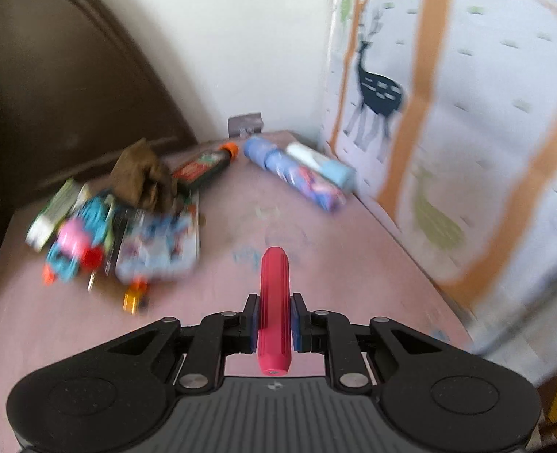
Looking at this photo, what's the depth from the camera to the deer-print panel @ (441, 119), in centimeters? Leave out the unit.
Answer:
17.3
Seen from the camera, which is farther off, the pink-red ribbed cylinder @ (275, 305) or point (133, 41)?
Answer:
point (133, 41)
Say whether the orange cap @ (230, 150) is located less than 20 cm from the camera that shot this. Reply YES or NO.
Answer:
NO.
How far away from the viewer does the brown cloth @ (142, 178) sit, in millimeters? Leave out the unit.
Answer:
212
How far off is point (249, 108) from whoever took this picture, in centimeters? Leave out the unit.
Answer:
39.2
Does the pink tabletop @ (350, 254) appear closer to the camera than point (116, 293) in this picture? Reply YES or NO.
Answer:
NO.
